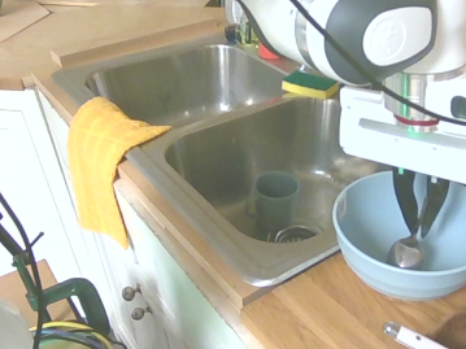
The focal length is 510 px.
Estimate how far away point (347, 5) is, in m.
0.396
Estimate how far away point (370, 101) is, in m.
0.559
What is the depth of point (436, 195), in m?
0.573
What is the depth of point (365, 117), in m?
0.575
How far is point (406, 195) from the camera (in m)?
0.599
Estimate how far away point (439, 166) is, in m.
0.544
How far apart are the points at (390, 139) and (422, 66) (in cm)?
10.9
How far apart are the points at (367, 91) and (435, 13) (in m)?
0.151
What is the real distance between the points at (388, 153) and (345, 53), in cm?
19.0
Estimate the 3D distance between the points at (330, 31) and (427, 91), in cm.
13.0
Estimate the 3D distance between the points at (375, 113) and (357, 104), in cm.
2.4
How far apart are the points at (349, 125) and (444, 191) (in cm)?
13.2
